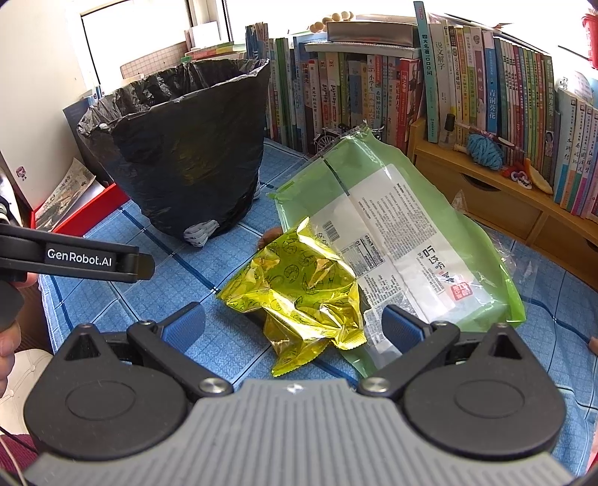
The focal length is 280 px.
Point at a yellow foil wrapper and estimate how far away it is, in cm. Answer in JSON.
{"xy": [299, 288], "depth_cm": 30.1}
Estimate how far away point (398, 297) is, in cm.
27.4
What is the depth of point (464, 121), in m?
0.374
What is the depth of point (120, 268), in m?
0.125
